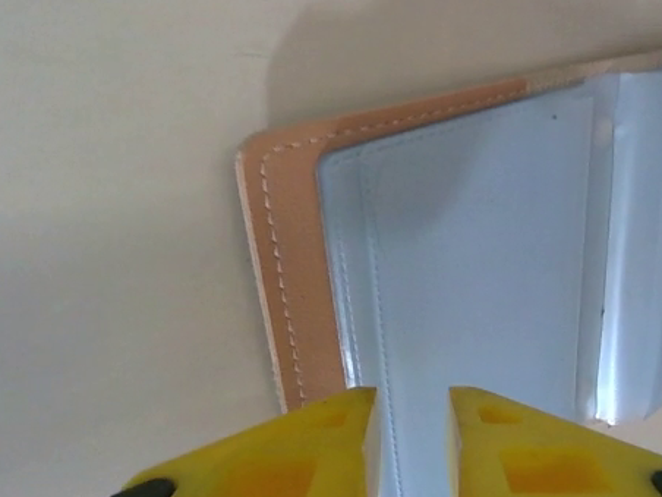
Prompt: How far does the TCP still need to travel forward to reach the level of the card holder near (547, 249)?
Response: 1.4 in

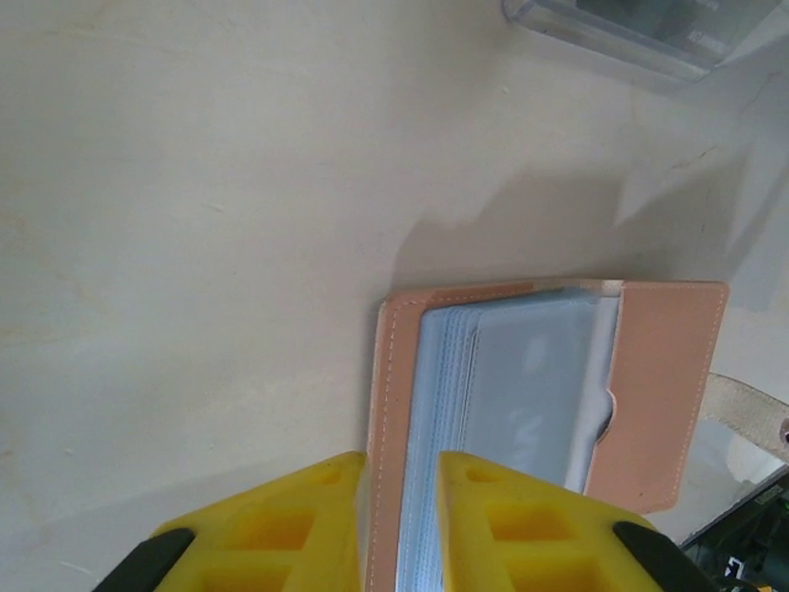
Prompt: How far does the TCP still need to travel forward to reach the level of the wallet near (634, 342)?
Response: 3.5 in

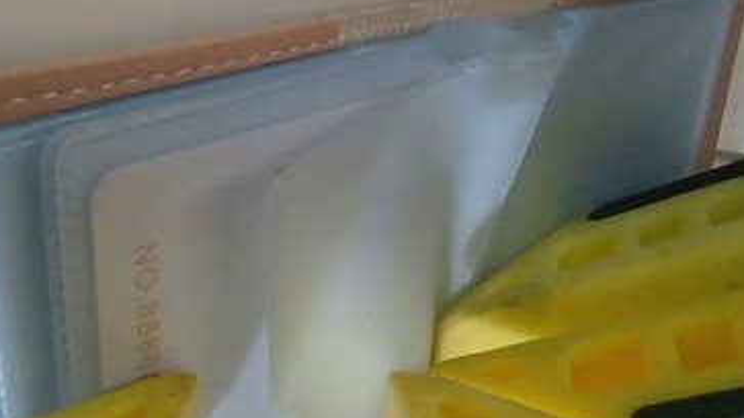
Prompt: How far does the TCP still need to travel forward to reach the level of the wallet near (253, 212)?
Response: 0.4 in

